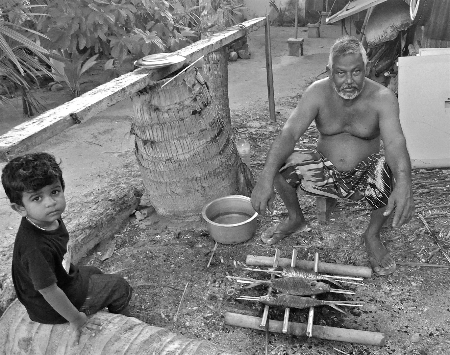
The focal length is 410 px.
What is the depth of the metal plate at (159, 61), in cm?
297.7
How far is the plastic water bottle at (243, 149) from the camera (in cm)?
406.2
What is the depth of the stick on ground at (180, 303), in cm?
260.4
